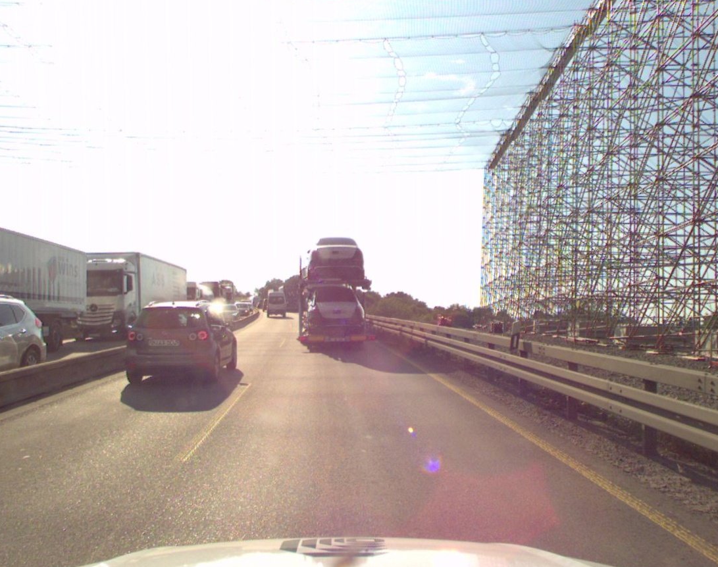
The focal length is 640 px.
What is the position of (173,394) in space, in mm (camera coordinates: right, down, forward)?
(-3094, 1829, 10396)

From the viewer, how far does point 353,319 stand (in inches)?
790

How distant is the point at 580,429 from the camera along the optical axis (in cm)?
756

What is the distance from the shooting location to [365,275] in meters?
21.2

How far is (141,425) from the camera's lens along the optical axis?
7.73 metres

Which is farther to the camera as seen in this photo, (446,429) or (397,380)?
(397,380)

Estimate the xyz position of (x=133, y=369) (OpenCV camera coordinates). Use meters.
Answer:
(-3.96, 1.48, 10.92)

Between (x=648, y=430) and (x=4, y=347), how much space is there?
32.0 ft

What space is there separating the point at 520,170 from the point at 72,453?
4707cm

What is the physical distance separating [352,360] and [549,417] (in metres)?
9.02

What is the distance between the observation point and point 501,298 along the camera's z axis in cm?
5373

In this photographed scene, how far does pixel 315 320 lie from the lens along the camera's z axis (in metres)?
20.1

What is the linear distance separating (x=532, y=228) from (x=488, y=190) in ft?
63.2

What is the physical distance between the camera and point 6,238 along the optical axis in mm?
17269

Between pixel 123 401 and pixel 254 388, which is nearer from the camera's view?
pixel 123 401

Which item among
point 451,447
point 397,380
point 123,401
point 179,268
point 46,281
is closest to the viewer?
point 451,447

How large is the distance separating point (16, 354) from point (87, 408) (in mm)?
2809

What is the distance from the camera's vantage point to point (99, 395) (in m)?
10.4

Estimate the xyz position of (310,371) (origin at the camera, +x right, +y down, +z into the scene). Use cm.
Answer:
(-108, 194, 1399)

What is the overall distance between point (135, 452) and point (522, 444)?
404cm

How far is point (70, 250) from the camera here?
22051mm

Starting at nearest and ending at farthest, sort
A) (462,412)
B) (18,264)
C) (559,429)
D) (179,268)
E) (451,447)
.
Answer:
(451,447) → (559,429) → (462,412) → (18,264) → (179,268)

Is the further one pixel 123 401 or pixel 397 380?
pixel 397 380
